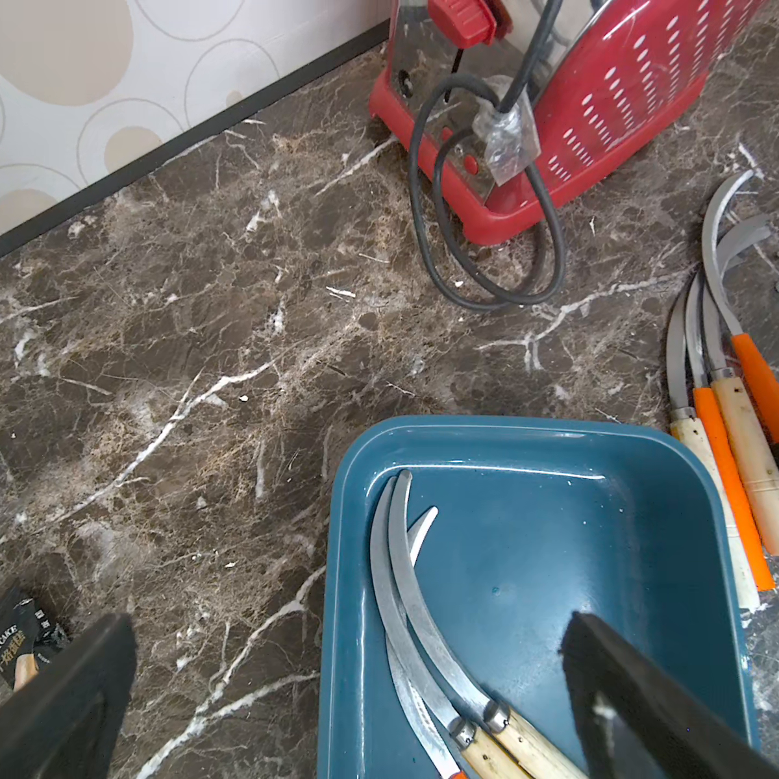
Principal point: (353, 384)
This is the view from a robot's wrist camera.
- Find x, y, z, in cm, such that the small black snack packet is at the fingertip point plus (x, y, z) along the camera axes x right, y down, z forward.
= -22.7, 10.6, 20.4
